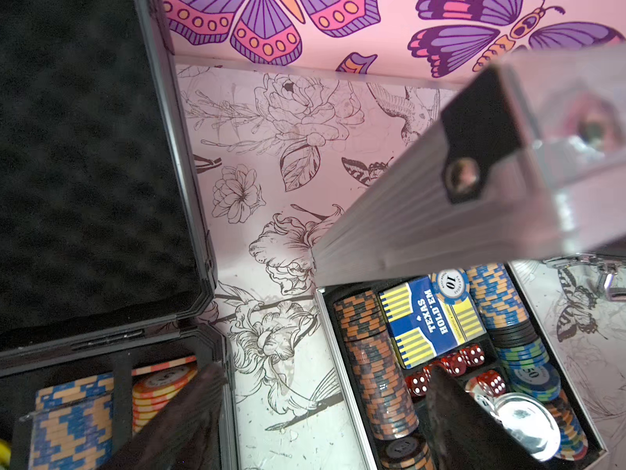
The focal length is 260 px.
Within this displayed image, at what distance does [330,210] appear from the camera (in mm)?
292

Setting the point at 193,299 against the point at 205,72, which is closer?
the point at 193,299

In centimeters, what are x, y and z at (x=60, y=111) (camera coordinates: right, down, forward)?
(-14.6, -6.7, 15.8)

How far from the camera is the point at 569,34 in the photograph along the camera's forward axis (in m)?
0.34

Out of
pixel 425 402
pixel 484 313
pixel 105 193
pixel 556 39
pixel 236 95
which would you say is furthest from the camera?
pixel 556 39

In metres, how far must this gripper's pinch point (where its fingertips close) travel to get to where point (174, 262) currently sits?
0.15

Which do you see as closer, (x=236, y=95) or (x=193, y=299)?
(x=193, y=299)

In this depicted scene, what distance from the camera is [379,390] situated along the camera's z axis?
0.20 metres

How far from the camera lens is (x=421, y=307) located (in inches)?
9.61

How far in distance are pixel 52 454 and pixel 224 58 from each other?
1.278ft

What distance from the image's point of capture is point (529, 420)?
0.22 meters

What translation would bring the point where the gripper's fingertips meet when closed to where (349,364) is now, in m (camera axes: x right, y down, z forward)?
(0.026, 0.053, 0.126)

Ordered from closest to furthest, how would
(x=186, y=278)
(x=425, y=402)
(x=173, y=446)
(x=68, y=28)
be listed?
(x=173, y=446)
(x=68, y=28)
(x=186, y=278)
(x=425, y=402)

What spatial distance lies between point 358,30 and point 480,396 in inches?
15.95

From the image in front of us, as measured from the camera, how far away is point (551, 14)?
320 mm

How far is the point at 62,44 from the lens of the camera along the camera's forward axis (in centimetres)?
14.7

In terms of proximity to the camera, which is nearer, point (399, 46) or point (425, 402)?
point (425, 402)

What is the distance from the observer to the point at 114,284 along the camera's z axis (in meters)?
0.20

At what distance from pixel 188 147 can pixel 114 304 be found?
0.12 metres

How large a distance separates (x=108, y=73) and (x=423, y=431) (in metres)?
0.33

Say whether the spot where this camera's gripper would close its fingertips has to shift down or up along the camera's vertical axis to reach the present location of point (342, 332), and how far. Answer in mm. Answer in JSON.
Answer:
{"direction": "down", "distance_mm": 29}

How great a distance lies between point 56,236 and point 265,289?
0.500ft

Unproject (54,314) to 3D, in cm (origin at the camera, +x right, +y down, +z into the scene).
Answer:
(-17.8, 5.1, 19.1)

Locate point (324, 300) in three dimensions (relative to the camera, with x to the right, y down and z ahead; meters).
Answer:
(0.010, 0.053, 0.232)

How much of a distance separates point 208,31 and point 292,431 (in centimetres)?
41.4

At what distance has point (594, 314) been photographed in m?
0.29

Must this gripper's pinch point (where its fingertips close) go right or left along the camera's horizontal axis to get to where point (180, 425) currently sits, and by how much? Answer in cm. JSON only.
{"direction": "left", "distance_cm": 4.0}
